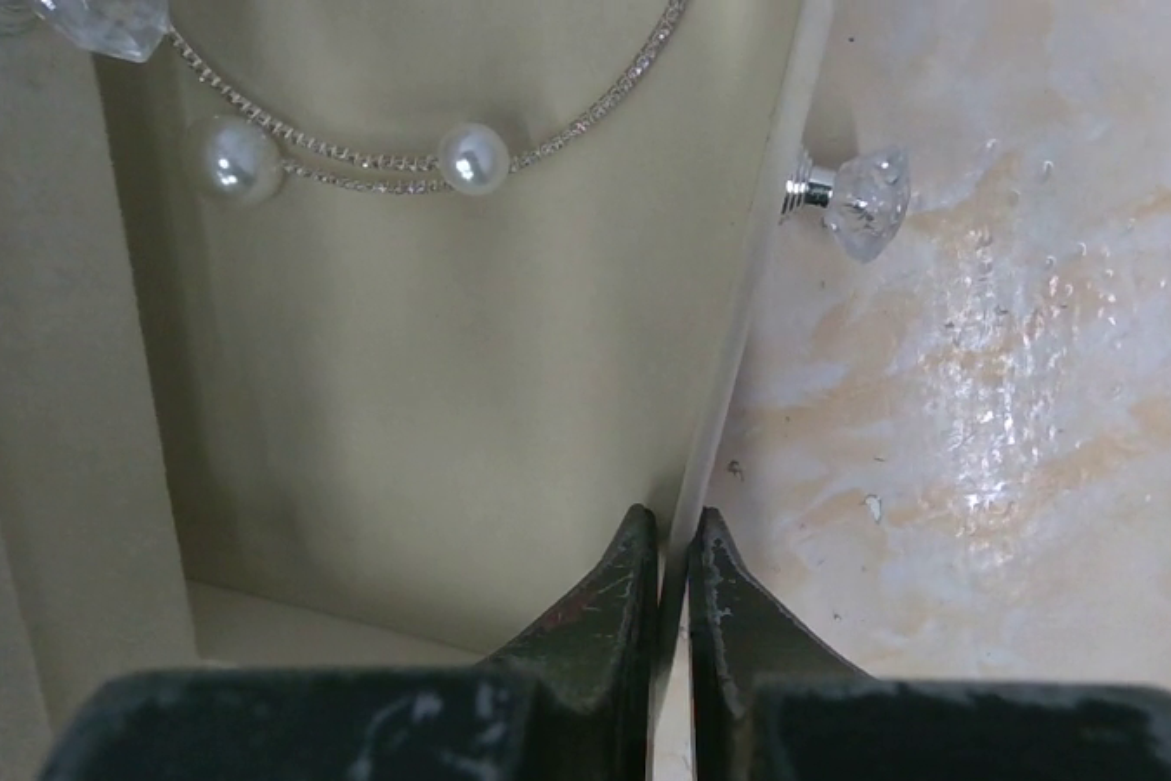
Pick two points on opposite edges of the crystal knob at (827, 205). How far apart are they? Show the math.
Physical span ≈ 2.3 cm
Endpoints: (783, 205), (908, 205)
Apparent span = 908 − 783 = 125 px
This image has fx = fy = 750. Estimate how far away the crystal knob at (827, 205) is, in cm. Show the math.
Distance from the camera = focal length × physical span ÷ apparent span = 750 × 2.3 ÷ 125 = 13.8 cm
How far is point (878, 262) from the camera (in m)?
0.144
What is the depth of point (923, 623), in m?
0.165
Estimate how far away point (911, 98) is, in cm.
13.5
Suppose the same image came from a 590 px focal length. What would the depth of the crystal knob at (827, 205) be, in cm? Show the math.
Distance from the camera = focal length × physical span ÷ apparent span = 590 × 2.3 ÷ 125 = 10.9 cm
